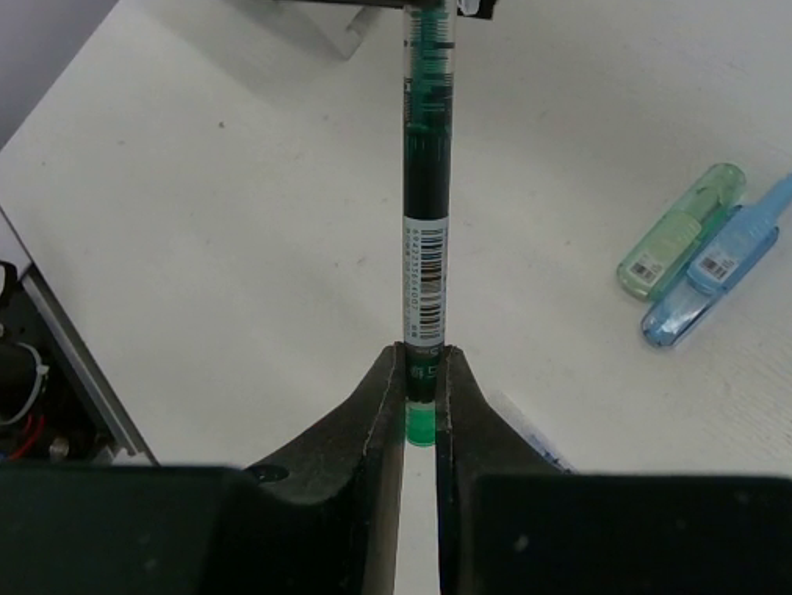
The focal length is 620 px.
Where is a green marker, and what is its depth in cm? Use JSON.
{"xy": [661, 254], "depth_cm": 32.0}
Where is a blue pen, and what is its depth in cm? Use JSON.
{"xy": [748, 235], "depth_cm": 30.6}
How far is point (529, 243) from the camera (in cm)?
36.6
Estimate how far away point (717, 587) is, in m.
0.030
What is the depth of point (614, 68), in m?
0.377
